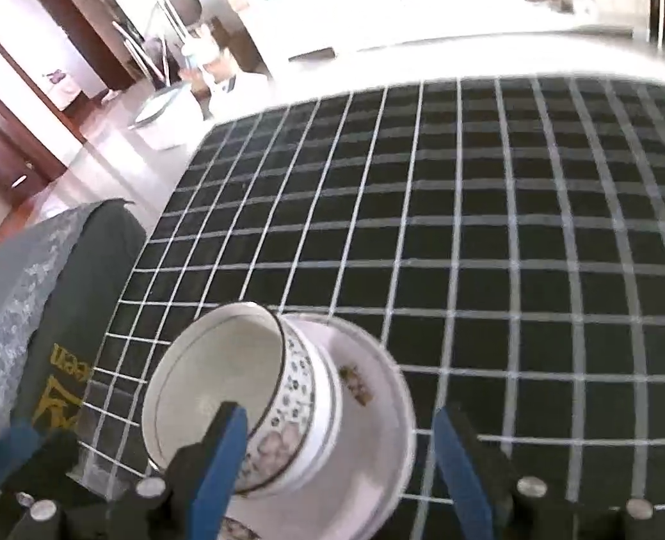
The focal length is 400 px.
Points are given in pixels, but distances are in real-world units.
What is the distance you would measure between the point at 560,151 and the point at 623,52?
136.5cm

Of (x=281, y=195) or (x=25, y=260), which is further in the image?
(x=25, y=260)

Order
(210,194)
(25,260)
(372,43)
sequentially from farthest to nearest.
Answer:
(372,43)
(25,260)
(210,194)

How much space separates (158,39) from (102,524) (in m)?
2.37

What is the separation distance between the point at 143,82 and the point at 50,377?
3.11 m

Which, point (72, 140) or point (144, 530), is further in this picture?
point (72, 140)

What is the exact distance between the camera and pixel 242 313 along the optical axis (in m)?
0.22

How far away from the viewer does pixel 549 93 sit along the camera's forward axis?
40.8 cm

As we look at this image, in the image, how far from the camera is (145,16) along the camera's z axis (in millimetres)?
1732

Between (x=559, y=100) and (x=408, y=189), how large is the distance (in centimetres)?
24.1

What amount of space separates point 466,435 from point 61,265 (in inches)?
30.48

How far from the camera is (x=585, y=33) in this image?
117.1cm

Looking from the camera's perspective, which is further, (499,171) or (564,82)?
(564,82)

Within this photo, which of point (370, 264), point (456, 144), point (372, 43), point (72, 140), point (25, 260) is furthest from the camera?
point (72, 140)

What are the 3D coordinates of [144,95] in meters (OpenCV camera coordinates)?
(-1.417, -1.363, 2.529)

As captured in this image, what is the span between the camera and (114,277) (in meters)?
0.71

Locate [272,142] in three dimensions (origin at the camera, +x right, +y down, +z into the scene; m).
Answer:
(-0.084, -0.182, 0.534)

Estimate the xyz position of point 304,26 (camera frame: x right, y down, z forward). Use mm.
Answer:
(-124, -1071, 1473)

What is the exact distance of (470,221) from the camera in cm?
34.5

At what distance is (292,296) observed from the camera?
1.205 ft

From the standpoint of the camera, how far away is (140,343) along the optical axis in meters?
0.41

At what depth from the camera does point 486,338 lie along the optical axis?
11.00 inches

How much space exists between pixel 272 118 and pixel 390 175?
266mm
